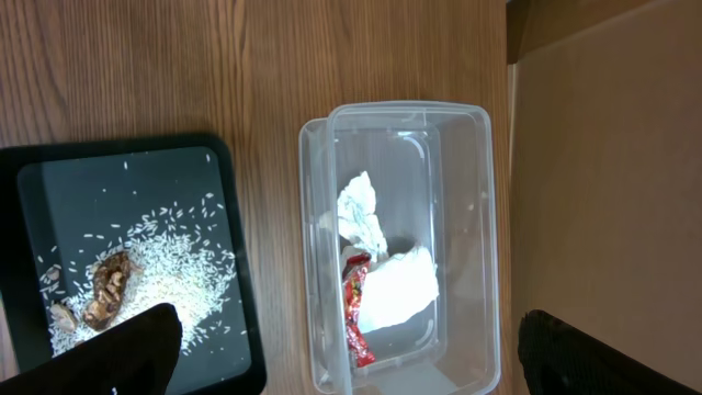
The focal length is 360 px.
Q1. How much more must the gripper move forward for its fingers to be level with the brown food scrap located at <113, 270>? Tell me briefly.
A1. Around 18.7 cm forward.

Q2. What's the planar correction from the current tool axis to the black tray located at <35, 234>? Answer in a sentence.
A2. Move 27.9 cm left and 9.2 cm down.

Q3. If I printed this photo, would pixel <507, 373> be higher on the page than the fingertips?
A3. No.

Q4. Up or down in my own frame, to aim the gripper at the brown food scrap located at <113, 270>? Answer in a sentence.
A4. It's down.

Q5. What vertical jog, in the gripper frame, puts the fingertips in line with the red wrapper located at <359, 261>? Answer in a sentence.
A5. Move 15.5 cm down.

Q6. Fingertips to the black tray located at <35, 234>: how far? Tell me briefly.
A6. About 35.1 cm.

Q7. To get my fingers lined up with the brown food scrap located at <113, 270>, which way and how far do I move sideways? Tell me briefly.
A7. Estimate: 21.7 cm left.

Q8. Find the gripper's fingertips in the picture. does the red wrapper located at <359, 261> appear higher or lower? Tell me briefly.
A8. The red wrapper located at <359, 261> is higher in the picture.

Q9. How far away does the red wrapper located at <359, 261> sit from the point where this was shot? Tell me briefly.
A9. Looks like 37.9 cm.

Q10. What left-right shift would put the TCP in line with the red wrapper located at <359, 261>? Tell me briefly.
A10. Estimate: 0.7 cm right.

